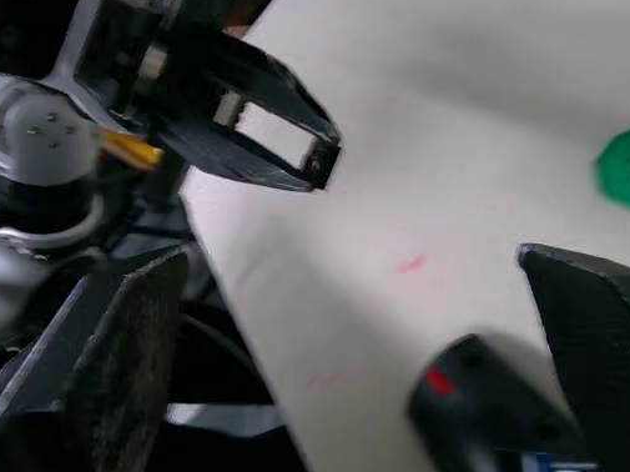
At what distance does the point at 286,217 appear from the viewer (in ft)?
1.324

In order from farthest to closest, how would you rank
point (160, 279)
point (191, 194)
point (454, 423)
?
point (191, 194)
point (454, 423)
point (160, 279)

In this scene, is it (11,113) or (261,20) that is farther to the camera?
(261,20)

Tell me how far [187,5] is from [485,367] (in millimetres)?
196

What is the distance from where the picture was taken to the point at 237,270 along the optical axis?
41.7 centimetres

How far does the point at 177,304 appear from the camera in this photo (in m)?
0.095

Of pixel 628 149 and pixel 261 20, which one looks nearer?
pixel 628 149

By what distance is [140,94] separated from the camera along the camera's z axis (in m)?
0.172

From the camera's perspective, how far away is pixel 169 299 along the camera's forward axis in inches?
3.53

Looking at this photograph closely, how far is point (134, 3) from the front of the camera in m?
0.167

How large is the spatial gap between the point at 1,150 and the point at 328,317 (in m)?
0.219

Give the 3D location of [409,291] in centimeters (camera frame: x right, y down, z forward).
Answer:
(5.6, 3.3, 29.0)

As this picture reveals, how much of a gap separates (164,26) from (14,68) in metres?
0.051

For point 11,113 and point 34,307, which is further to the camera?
point 34,307

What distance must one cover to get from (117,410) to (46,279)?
0.297m

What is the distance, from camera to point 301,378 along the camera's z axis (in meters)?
0.316

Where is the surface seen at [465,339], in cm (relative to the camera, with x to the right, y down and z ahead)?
(7.3, 5.0, 23.8)

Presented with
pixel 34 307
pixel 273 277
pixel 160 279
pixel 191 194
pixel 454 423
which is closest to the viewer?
pixel 160 279

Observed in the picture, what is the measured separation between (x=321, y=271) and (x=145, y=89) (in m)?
0.204

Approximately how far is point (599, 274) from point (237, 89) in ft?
0.383

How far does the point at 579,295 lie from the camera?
0.082 metres

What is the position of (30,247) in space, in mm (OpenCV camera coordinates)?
(-186, 8, 308)

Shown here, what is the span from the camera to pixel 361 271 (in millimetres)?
322
